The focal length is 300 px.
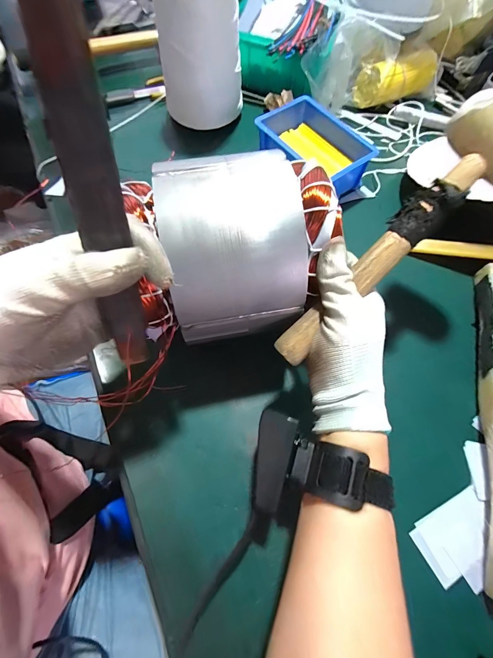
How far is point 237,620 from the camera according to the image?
0.763 ft

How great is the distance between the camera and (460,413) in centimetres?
30.4

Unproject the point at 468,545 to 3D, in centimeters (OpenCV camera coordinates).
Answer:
(19.0, 18.6, 25.4)

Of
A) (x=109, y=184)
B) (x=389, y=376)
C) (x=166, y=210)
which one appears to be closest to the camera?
(x=109, y=184)

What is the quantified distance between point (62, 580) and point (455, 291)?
1.881 feet

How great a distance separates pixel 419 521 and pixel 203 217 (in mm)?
317

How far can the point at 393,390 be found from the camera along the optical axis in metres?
0.313

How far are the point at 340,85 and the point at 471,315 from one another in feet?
1.343

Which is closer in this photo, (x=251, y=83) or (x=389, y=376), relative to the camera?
(x=389, y=376)

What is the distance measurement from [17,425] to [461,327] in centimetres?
56.1

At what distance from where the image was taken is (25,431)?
0.387 meters

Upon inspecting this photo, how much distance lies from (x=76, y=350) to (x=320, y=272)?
0.603 feet

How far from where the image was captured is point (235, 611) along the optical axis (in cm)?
23.5

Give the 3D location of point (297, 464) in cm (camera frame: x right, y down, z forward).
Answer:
(3.7, 9.9, 21.6)

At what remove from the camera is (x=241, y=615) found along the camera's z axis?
0.767 feet

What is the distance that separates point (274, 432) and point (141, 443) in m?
0.136

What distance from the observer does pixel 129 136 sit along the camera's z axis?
0.478 m

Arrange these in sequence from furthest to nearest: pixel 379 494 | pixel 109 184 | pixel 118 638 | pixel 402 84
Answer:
pixel 402 84
pixel 118 638
pixel 379 494
pixel 109 184

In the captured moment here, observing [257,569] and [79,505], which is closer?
[257,569]

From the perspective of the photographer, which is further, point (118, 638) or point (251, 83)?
point (251, 83)

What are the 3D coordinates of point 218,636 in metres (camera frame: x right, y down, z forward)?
(-0.022, 0.238, 0.229)

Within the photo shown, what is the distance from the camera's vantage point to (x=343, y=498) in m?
0.184

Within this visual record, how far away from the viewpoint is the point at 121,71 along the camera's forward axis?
1.703ft
